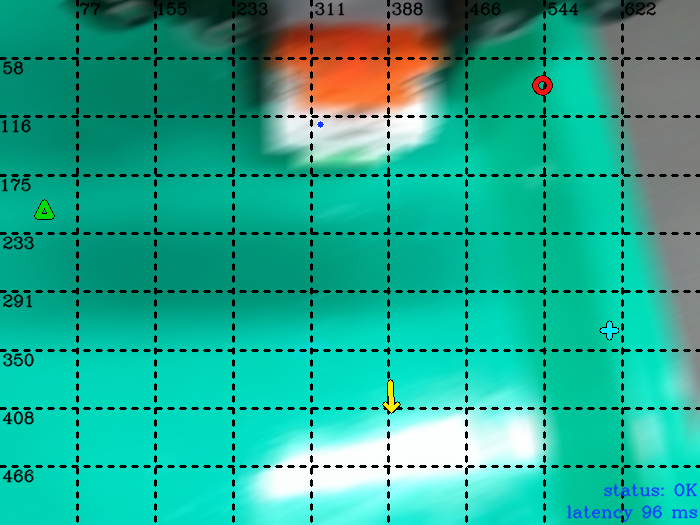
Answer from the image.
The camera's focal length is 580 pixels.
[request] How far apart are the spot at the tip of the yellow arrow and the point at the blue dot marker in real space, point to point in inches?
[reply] about 3.0 in
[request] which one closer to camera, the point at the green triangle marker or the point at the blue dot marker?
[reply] the point at the blue dot marker
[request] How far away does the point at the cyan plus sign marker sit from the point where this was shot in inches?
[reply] about 5.4 in
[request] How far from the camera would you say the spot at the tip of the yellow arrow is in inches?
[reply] about 6.1 in
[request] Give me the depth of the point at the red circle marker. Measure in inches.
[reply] about 5.8 in
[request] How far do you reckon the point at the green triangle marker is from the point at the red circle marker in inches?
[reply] about 5.4 in
